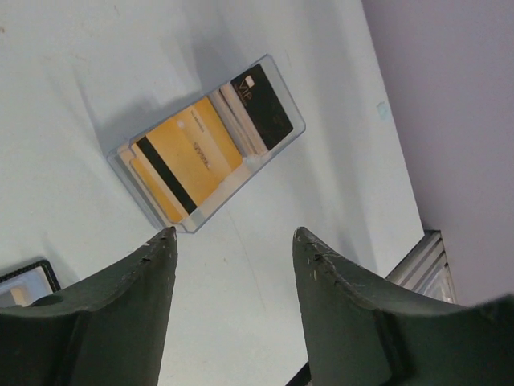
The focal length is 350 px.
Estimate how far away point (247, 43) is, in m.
0.437
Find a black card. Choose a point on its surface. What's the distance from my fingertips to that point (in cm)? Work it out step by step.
Where the fingertips would meet: pixel (234, 237), depth ≈ 14.9 cm
Black card: pixel (253, 86), depth ≈ 37.2 cm
Forward = object depth − fingertip depth = 37.2 − 14.9 = 22.3 cm
Right of the fingertips ≈ 1.8 cm
Down from the fingertips ≈ -13.4 cm
Straight-line distance = √(forward² + right² + down²) = √(22.3² + 1.8² + (-13.4)²) = 26.1 cm
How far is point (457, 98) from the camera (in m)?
0.609
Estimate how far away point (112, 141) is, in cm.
32.2
